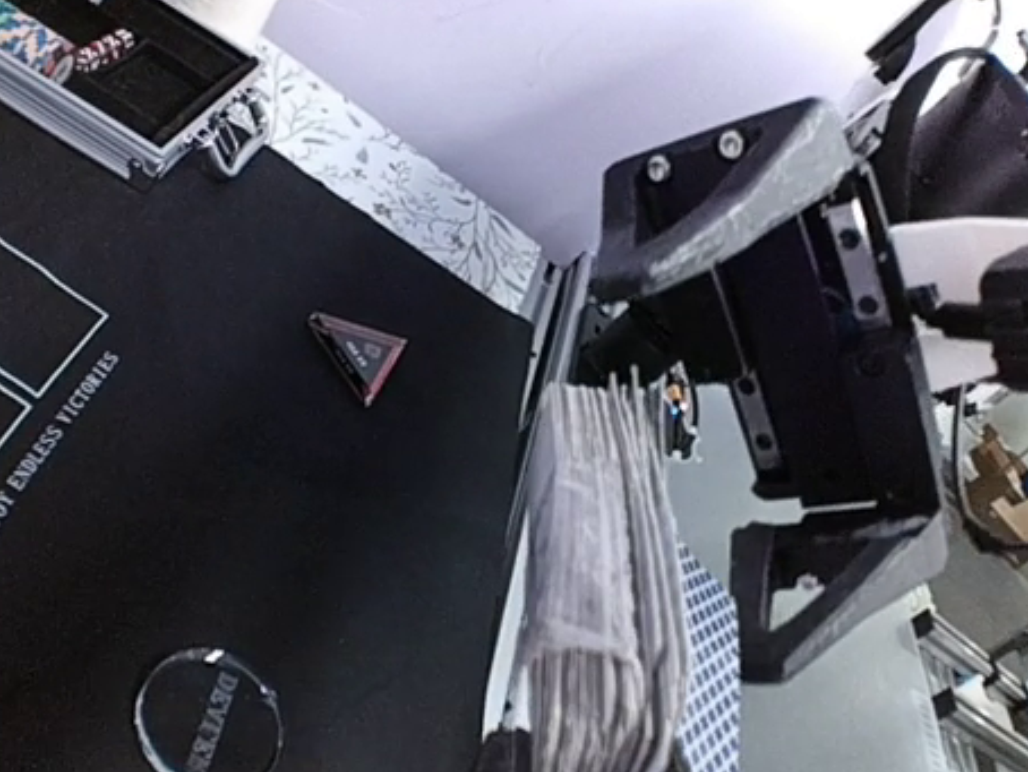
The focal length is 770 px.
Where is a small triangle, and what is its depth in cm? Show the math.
Location: (367, 354)
Edges: (317, 338), (388, 374)
Size in pixels = sqrt((388 - 317)^2 + (374 - 338)^2) = 80 px
True size ≈ 4.9 cm
Distance = focal length * true size / size in pixels = 770 * 4.9 / 80 = 47.2 cm
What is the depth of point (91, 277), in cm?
35.4
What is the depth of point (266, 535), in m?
0.335
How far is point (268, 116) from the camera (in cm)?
58.0
